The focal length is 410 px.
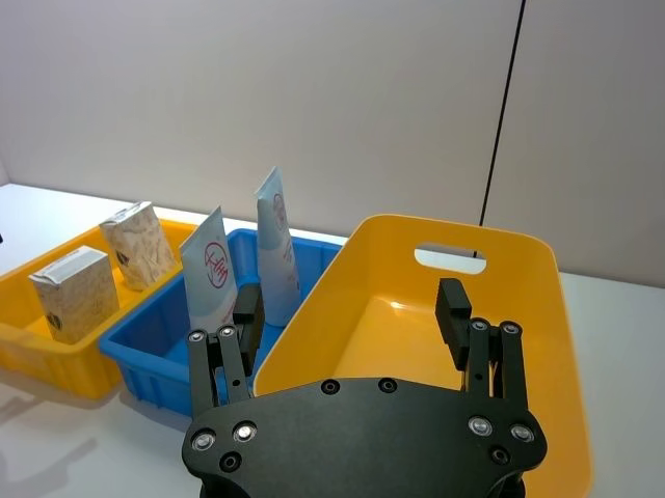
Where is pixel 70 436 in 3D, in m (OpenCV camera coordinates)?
(-0.228, 0.164, 0.349)

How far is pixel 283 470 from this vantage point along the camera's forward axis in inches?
3.89

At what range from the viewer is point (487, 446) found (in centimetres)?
10.1

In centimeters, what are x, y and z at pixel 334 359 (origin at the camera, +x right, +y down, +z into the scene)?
(0.0, 10.4, 37.8)

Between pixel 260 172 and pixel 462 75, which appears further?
pixel 260 172

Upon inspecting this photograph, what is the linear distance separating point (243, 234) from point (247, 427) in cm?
39.8

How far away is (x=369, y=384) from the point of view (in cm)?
12.0

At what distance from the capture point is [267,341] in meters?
0.429

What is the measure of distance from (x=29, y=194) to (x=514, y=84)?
0.862 m

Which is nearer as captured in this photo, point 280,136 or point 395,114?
point 395,114

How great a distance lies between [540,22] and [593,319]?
1.030ft

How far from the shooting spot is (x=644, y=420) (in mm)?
338

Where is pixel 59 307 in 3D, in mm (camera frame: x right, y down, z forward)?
(-254, 56, 373)

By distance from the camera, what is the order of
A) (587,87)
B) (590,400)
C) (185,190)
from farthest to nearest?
(185,190) → (587,87) → (590,400)

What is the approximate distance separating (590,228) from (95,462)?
0.550 metres

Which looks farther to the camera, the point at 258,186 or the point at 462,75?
the point at 258,186

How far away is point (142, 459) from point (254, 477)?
29.4 centimetres

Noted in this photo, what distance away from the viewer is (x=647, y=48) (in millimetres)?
379

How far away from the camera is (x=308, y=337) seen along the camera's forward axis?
313 millimetres

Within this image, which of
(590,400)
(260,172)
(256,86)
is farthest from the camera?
(260,172)

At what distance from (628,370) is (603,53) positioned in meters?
0.307

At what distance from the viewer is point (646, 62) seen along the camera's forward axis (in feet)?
1.258

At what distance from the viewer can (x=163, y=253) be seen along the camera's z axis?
0.534 m
